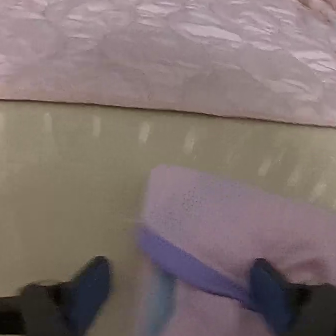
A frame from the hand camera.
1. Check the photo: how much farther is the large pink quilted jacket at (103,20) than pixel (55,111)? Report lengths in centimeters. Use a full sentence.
Compared with pixel (55,111), the large pink quilted jacket at (103,20) is farther from the lens by 8.6 centimeters.
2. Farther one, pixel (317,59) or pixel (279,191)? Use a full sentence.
Of pixel (317,59) and pixel (279,191), the one sitting further away is pixel (317,59).
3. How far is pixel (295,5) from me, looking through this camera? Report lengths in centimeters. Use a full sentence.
Pixel (295,5) lies at roughly 47.8 centimeters from the camera.
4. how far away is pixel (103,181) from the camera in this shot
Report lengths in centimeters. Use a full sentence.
Pixel (103,181) appears at a camera distance of 20.3 centimeters.
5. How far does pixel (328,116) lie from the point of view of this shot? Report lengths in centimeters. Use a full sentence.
Measured from the camera, pixel (328,116) is 28.9 centimeters away.
